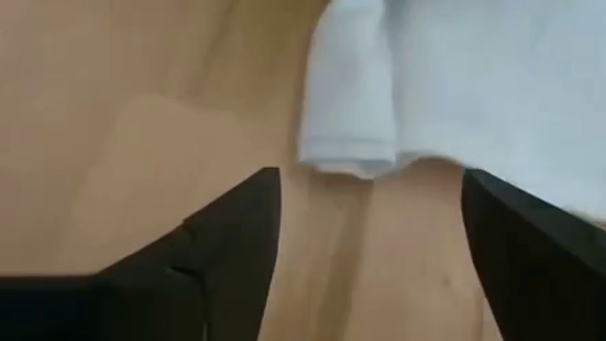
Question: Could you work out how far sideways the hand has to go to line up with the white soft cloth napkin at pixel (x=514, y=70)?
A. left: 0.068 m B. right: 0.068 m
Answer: B.

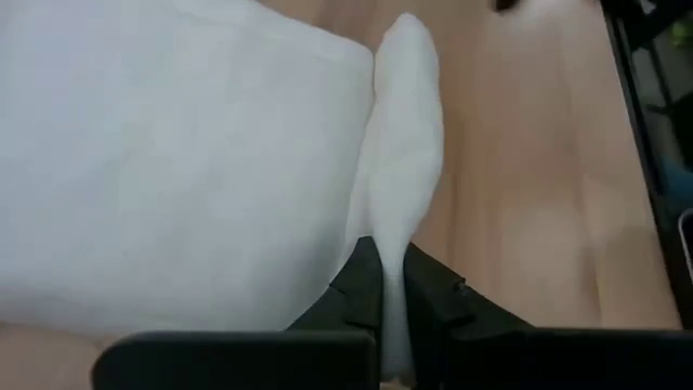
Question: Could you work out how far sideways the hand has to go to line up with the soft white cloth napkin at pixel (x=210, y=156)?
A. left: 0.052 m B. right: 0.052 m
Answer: A.

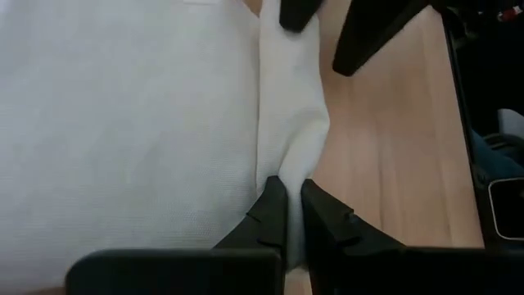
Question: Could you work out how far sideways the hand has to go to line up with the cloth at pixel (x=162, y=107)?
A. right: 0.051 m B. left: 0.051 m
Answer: B.

